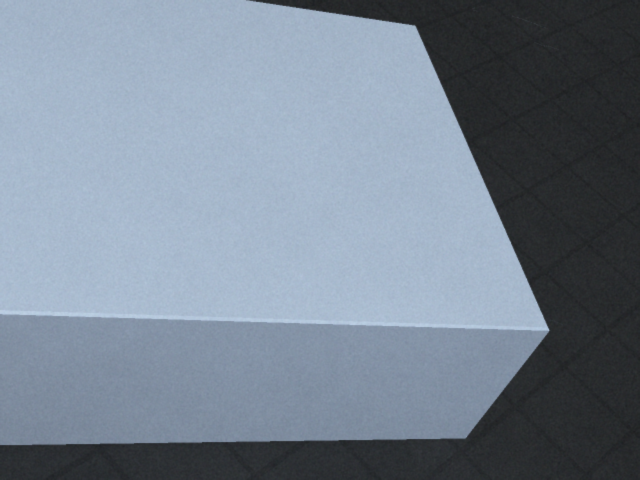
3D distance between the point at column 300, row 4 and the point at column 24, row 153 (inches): 11
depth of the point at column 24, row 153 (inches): 14
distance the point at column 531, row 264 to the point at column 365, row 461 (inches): 6
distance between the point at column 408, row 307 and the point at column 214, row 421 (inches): 3
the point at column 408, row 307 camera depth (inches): 15
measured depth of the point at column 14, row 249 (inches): 13
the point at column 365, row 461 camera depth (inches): 16
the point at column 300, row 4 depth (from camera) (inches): 23
